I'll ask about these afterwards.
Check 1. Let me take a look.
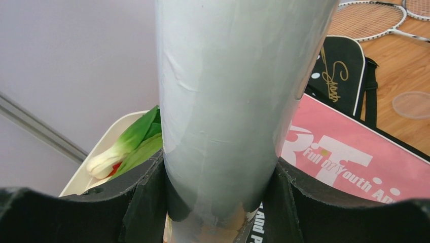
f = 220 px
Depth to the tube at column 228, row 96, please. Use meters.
The tube at column 228, row 96 sits about 0.068 metres away.
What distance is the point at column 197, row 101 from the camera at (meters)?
The depth is 0.071 metres.
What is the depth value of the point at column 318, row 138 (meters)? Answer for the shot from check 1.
Roughly 0.403 metres from the viewpoint.
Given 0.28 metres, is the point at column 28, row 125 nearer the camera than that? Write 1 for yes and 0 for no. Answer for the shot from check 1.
0
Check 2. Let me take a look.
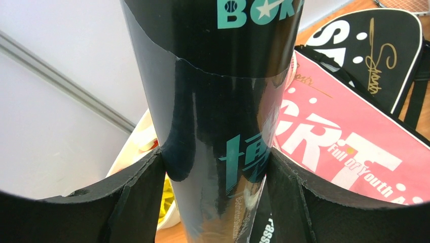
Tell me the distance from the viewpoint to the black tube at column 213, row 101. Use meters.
Looks like 0.082 metres.
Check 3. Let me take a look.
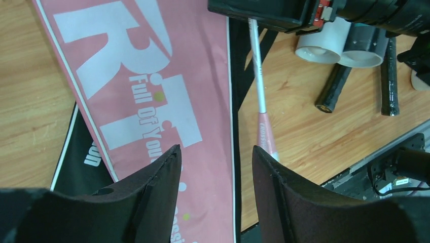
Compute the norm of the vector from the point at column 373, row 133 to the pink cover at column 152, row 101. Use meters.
Around 0.462 metres.
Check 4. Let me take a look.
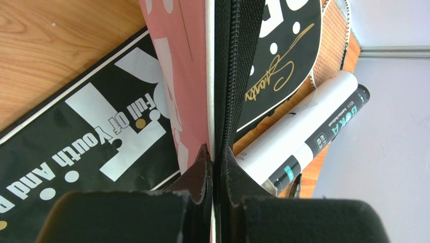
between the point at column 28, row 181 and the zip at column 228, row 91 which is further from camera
The farther one is the point at column 28, row 181.
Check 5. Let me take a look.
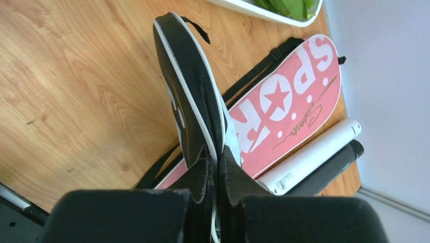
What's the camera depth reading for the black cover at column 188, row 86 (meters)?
Looks like 0.120 metres.
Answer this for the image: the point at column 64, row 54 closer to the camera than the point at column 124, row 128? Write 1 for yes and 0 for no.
1
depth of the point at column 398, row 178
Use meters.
The point at column 398, row 178 sits about 0.773 metres away.
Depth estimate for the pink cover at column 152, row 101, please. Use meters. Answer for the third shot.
Roughly 0.242 metres from the viewpoint.
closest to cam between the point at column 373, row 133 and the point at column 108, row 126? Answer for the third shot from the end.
The point at column 108, row 126.
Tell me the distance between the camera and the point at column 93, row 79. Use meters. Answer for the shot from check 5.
Its depth is about 0.307 metres.
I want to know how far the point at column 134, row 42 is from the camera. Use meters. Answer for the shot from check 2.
Roughly 0.079 metres from the viewpoint.
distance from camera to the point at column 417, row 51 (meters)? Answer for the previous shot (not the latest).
That's 0.641 metres.
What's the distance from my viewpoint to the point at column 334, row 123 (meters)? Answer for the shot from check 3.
Approximately 0.412 metres.
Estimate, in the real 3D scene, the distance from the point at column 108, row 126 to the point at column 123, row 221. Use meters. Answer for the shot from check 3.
Roughly 0.199 metres in a straight line.
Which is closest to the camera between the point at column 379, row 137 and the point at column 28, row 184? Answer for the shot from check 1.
Looks like the point at column 379, row 137.
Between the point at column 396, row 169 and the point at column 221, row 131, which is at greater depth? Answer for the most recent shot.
The point at column 396, row 169 is further.
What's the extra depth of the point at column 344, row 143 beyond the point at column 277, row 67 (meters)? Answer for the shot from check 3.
It's 0.082 metres deeper.
